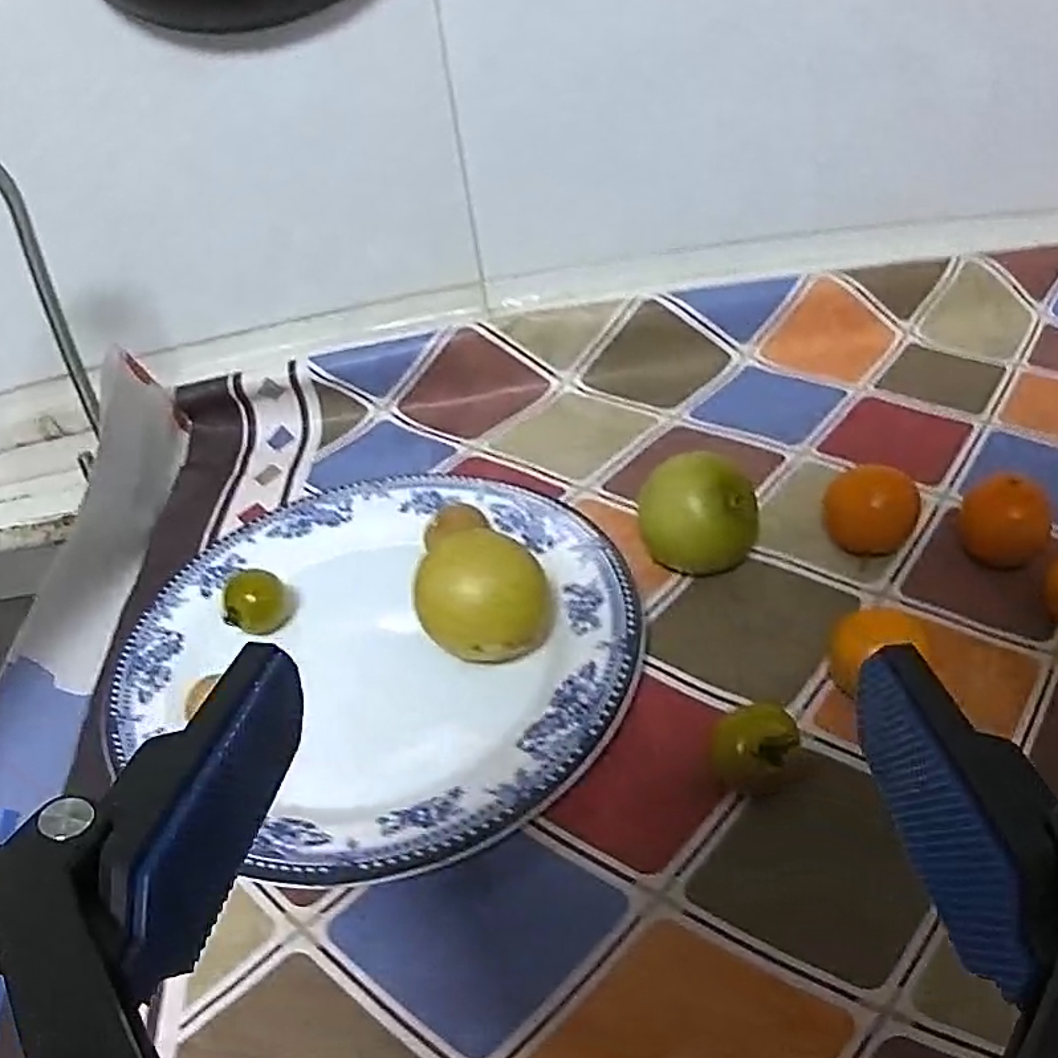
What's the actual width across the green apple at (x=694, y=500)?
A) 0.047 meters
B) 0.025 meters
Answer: A) 0.047 meters
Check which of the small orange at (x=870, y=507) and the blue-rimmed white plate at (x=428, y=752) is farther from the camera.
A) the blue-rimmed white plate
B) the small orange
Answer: B) the small orange
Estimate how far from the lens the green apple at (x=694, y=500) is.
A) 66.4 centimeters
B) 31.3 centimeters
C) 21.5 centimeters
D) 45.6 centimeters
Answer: B) 31.3 centimeters
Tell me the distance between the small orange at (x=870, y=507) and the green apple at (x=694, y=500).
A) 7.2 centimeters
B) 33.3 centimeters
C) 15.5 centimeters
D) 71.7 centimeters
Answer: A) 7.2 centimeters
